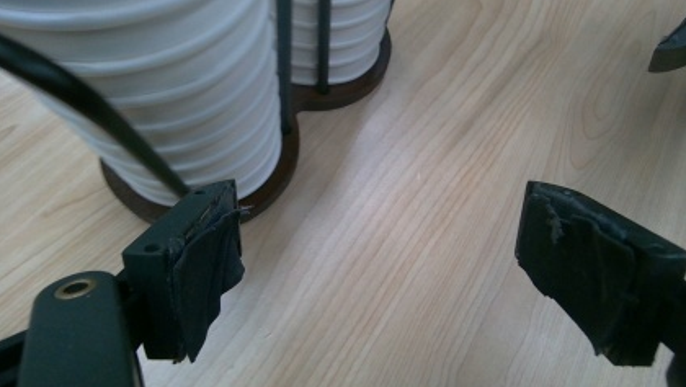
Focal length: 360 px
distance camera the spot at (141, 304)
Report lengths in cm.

6.7cm.

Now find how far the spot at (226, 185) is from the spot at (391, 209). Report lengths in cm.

12.5cm.

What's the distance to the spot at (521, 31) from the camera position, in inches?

11.0in.

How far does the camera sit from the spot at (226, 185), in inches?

3.7in.

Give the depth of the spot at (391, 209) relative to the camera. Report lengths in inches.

8.0in.

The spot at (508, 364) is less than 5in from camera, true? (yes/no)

No.

